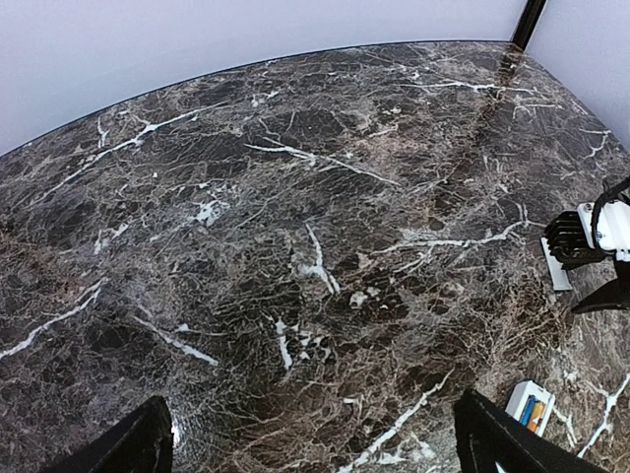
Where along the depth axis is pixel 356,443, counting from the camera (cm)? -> about 21.3 centimeters
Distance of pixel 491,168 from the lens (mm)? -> about 356 millimeters
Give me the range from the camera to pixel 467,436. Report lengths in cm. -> about 8.3 centimeters
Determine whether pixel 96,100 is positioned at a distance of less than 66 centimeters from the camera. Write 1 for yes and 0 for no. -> 1
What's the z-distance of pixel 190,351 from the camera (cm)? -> about 24.5 centimeters
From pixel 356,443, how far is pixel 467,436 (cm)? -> about 15.8 centimeters
